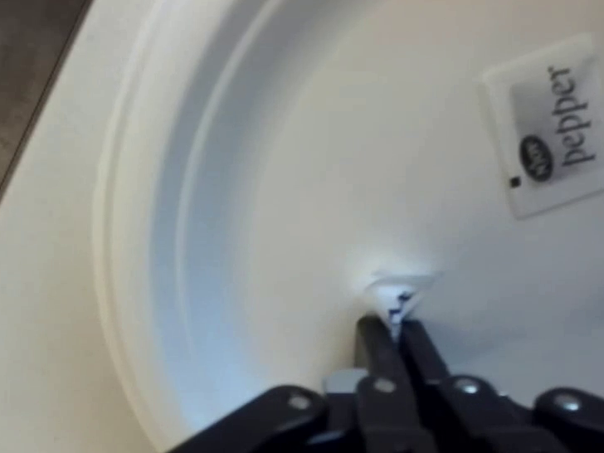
Q1. The flat white pepper packet at column 560, row 129 less wide than 4 cm?
A1. yes

Q2. Taking depth into account, what's the distance between the white plate at column 299, row 190 and the flat white pepper packet at column 560, row 129 in centimetres? Number only.
A2. 6.6

Q3. what is distance of the flat white pepper packet at column 560, row 129 to the camera
Report lengths in centimetres. Number only.
A3. 15.0

Q4. From the image, estimate how long the flat white pepper packet at column 560, row 129 really is. Report lengths in centimetres. Number only.
A4. 3.9

Q5. i need the depth for the white plate at column 299, row 190
Report lengths in centimetres. Number only.
A5. 15.5

